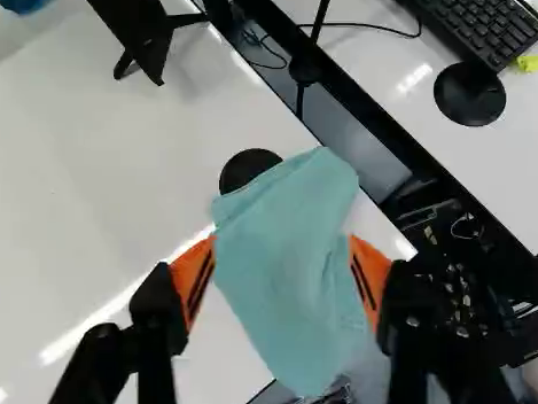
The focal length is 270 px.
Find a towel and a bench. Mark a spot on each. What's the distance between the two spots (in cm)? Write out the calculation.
Towel: at (291, 265), depth ~ 28.7 cm
Bench: at (49, 196), depth ~ 34.5 cm
Difference in the image plane ~ 31.3 cm
Depth difference = 34.5 - 28.7 = 5.8 cm
Straight-line distance = sqrt(difference in the image plane**2 + depth difference**2) = sqrt(31.3**2 + 5.8**2) = 31.8 cm
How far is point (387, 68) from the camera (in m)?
0.360
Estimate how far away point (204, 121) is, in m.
0.360
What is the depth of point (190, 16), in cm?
37.1
